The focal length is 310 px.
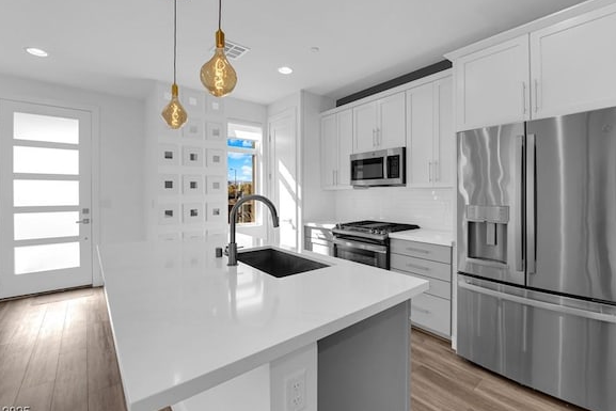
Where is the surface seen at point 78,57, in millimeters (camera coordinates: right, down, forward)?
(-2286, -1483, 3054)

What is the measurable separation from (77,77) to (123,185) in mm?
1446

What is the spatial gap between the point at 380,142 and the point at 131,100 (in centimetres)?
359

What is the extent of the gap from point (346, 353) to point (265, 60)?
2863 millimetres

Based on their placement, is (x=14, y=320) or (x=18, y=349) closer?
(x=18, y=349)

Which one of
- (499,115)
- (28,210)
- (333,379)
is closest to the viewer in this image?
(333,379)

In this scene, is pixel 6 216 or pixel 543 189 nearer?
pixel 543 189

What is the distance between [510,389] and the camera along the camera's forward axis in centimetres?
206

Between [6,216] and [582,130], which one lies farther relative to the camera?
[6,216]

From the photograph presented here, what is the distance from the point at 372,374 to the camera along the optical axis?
135 cm

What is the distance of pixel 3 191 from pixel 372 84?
4575mm

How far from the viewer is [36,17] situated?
2351mm

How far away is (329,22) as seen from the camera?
7.96 feet

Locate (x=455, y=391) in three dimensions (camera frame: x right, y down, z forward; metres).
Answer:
(0.96, 1.21, 2.03)

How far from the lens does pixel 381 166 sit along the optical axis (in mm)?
3390

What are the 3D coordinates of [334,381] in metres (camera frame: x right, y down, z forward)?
(0.11, 0.73, 1.30)

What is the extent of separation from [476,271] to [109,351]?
9.79 ft

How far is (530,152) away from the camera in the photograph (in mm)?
1974

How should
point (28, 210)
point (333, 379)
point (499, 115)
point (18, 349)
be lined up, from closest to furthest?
point (333, 379), point (499, 115), point (18, 349), point (28, 210)

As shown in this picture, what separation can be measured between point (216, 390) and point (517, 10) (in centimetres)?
306

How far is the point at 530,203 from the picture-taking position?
196 cm

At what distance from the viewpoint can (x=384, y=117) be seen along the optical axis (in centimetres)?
340

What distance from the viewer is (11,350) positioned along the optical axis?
2.59 meters
